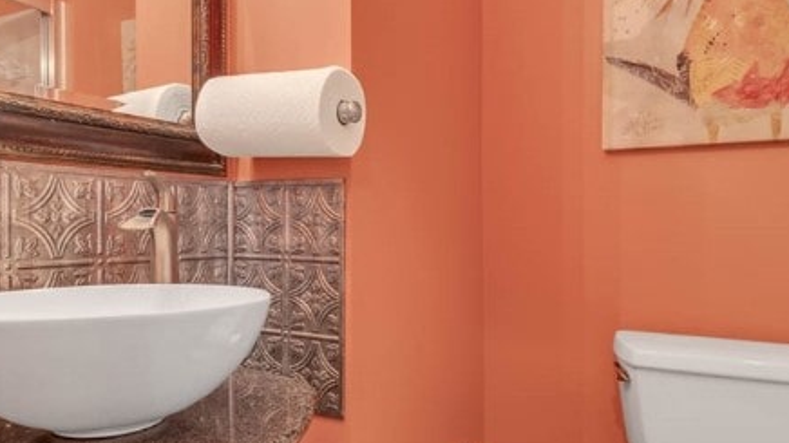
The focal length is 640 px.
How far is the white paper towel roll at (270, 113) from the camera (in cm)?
117.7
